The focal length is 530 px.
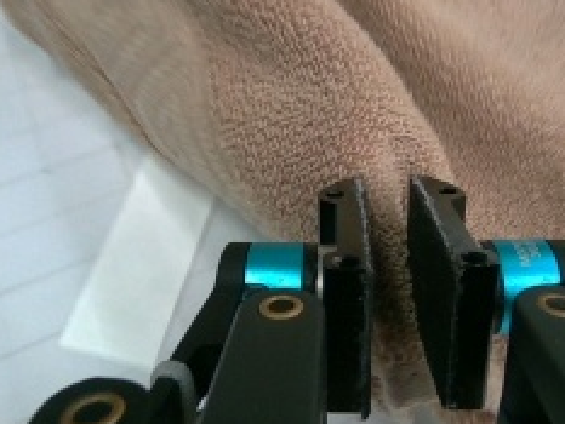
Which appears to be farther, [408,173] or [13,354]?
[13,354]

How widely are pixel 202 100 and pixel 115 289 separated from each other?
63 mm

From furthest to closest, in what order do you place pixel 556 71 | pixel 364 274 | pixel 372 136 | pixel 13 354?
pixel 556 71
pixel 13 354
pixel 372 136
pixel 364 274

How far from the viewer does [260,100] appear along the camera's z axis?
0.139 meters

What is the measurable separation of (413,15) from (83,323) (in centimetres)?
14.0

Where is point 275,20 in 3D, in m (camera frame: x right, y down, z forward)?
(-0.002, -0.049, 0.135)

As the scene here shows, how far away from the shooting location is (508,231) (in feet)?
0.493

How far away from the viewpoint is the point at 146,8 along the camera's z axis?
167 mm

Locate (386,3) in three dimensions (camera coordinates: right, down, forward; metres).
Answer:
(0.035, -0.069, 0.171)

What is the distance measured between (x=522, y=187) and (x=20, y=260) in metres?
0.156

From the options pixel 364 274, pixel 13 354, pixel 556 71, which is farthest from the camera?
pixel 556 71

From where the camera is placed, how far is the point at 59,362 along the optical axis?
153 millimetres

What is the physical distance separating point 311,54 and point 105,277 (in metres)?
0.091

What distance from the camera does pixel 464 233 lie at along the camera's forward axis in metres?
0.083

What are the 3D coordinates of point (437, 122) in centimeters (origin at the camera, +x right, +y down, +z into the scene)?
(5.0, -2.9, 16.4)

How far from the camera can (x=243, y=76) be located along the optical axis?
0.469ft

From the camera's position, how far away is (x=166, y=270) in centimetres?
16.6

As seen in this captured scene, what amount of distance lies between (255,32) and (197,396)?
0.326 feet

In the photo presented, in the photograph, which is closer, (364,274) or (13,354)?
(364,274)

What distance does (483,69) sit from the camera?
0.165m

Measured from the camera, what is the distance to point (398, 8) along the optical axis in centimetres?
17.1

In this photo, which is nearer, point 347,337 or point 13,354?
point 347,337

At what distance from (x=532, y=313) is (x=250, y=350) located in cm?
3.6
